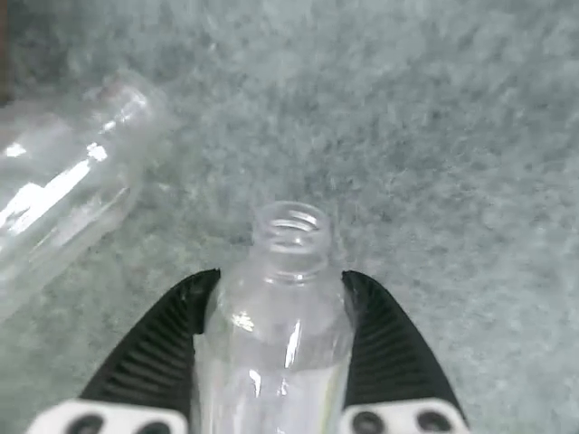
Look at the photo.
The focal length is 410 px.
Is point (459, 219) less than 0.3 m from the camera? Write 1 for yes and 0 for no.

1

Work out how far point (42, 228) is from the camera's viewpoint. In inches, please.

6.0 in.

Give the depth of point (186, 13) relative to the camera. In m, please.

It's roughly 0.125 m from the lens.

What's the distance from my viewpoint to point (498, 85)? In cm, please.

Close to 13.7 cm.

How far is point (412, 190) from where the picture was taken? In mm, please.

The camera is 151 mm from point (412, 190).

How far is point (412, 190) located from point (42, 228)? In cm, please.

Straight line: 13.7 cm.

